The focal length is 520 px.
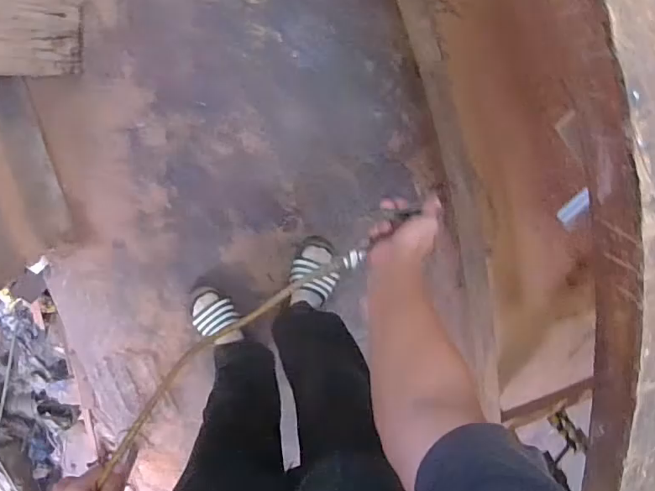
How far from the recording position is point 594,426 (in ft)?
2.038

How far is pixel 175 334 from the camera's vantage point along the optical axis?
4.452ft

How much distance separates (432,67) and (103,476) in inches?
37.12

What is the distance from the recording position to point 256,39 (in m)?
1.164

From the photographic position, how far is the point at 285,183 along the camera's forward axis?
127.3cm

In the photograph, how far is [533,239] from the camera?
1400 millimetres

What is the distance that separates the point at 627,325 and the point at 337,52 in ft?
3.051

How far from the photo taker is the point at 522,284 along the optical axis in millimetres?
1423

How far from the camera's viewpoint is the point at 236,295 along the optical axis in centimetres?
131.8

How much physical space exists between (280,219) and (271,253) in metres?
0.090

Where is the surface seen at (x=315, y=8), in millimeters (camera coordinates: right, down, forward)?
(-7, -565, 1150)

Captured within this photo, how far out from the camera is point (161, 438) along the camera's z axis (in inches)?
58.54

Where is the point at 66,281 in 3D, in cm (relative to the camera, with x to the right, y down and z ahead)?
(-71.2, 10.6, 128.6)

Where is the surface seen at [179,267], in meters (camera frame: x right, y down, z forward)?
(-0.378, 0.058, 1.288)

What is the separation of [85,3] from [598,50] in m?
1.149

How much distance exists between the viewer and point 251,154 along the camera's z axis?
4.093 ft
